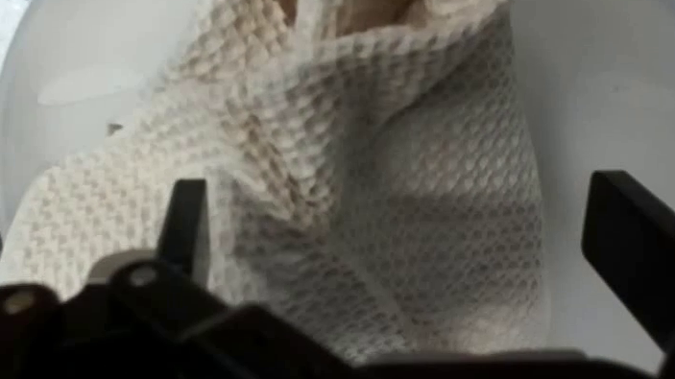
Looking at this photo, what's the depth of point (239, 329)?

9.6 centimeters.

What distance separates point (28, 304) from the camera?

I'd estimate 10.4 centimeters.

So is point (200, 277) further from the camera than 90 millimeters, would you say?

Yes.

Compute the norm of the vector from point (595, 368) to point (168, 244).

Around 7.2 centimeters, point to point.

